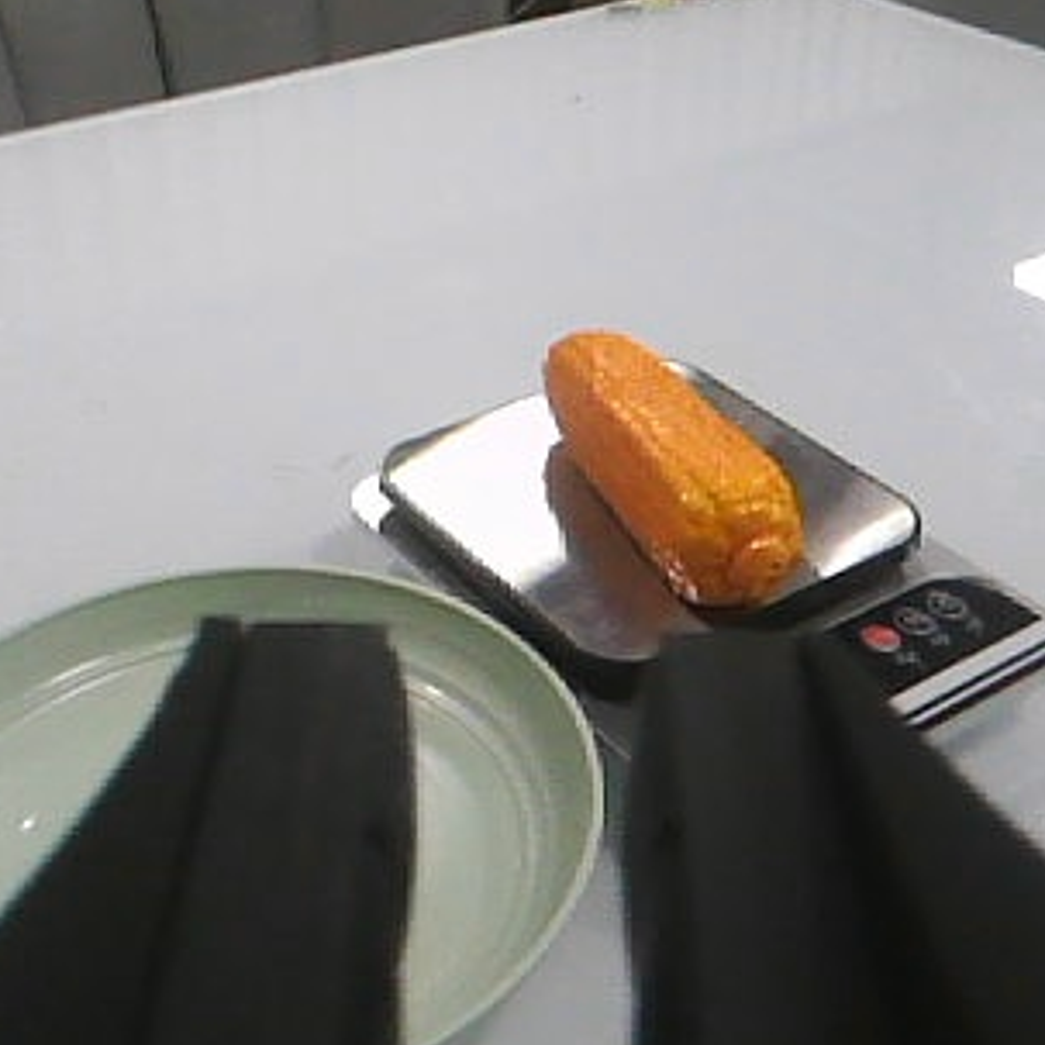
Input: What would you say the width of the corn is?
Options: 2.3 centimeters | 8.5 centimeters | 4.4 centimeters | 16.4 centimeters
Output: 4.4 centimeters
